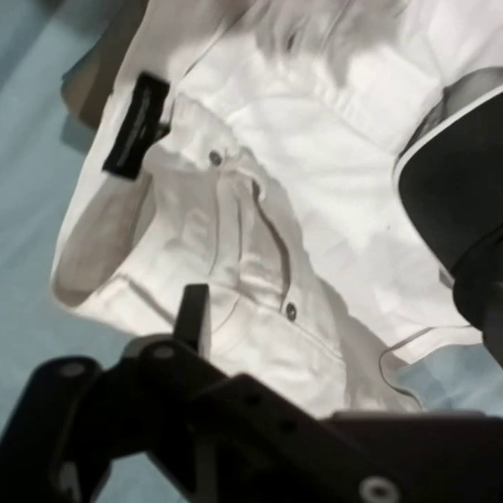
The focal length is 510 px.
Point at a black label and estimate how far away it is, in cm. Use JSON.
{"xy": [142, 130], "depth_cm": 26.7}
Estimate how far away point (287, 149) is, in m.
0.338
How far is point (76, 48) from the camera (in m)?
0.317
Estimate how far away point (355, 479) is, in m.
0.072
